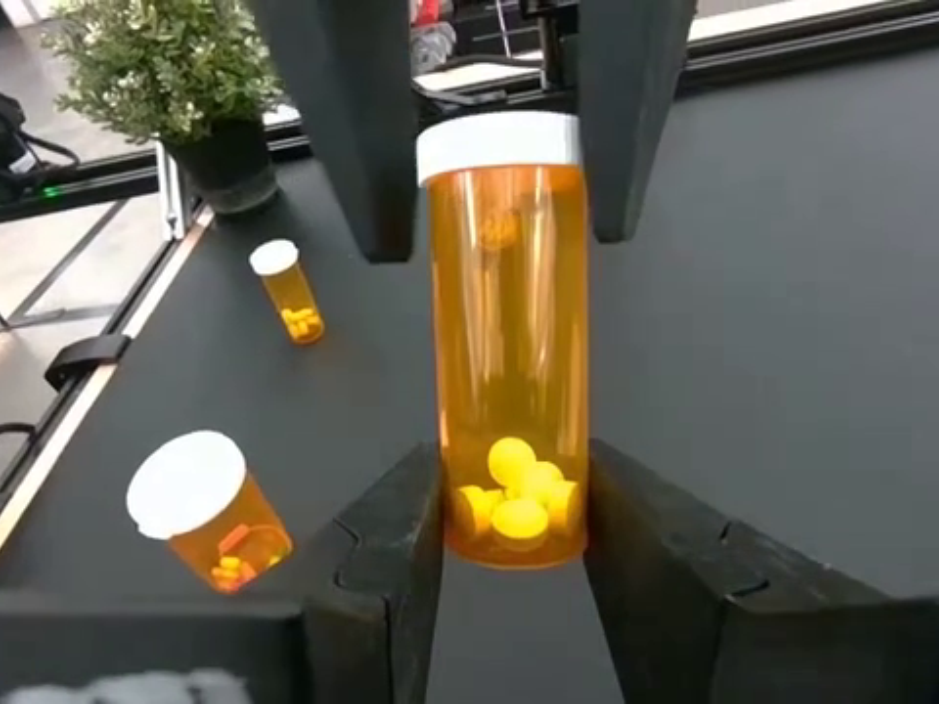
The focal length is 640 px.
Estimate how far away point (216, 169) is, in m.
0.526
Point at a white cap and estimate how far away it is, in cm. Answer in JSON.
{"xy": [188, 480], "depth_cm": 24.4}
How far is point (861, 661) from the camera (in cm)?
4.2
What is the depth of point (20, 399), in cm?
191.7
